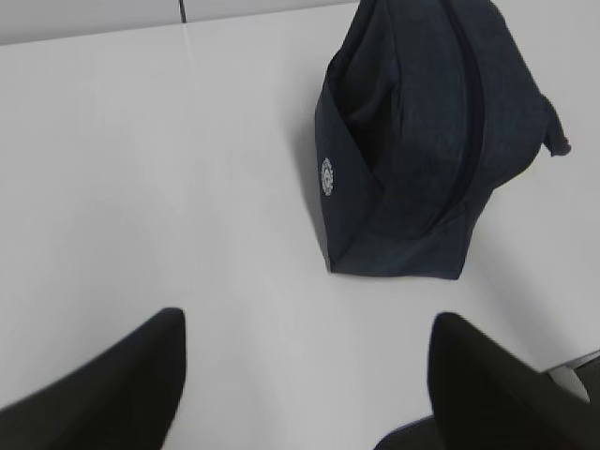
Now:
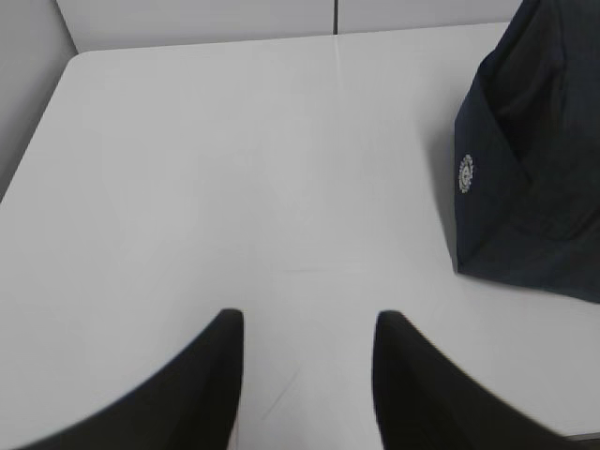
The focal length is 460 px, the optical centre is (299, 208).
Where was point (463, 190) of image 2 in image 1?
[327, 193]
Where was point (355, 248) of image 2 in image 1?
[231, 262]
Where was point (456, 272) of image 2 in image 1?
[329, 271]
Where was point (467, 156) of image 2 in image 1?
[326, 159]
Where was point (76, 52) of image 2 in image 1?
out of view
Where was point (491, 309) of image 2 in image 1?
[363, 302]
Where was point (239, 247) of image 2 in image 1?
[103, 280]
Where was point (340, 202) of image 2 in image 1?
[210, 213]
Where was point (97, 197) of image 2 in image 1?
out of view
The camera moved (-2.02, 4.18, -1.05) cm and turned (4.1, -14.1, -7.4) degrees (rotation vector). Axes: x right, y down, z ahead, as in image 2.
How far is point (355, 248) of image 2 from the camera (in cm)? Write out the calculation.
Same point in image 1: (231, 262)
Lens distortion: small
Without the rotation = (231, 262) rotated by (-4.1, 14.1, 7.4) degrees = (336, 293)
Parallax in y = 293 - 248 = 45 px
Pixels from centre = 293 - 208 = 85 px
Depth = (focal length * move down - pixels from centre * move ahead) / parallax = (460 * 4.18 - 85 * (-1.05)) / 45 = (1922.8 - (-89.25)) / 45 = 2012.05 / 45 = 44.7 cm
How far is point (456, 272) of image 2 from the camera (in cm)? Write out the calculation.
Same point in image 1: (329, 271)
Lens distortion: small
Without the rotation = (329, 271) rotated by (-4.1, 14.1, 7.4) degrees = (437, 320)
Parallax in y = 320 - 272 = 48 px
Pixels from centre = 320 - 208 = 112 px
Depth = (focal length * move down - pixels from centre * move ahead) / parallax = (460 * 4.18 - 112 * (-1.05)) / 48 = (1922.8 - (-117.6)) / 48 = 2040.4 / 48 = 42.5 cm
